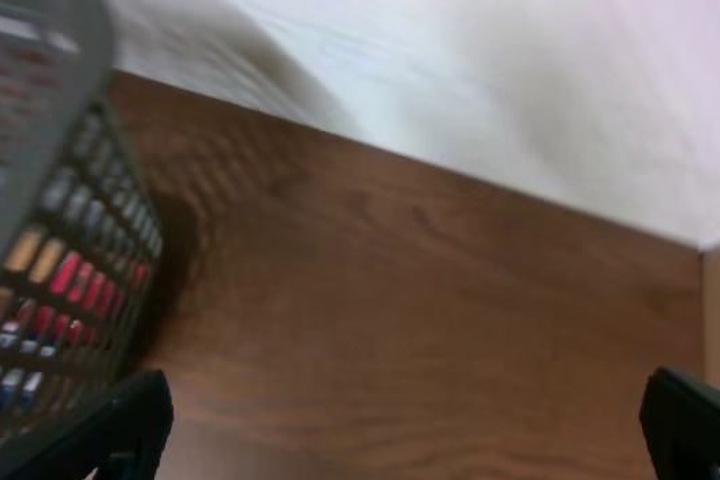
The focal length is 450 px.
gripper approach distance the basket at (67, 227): 16.3 centimeters
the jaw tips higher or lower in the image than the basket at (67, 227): lower
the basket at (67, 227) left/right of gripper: left
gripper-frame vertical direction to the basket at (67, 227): down
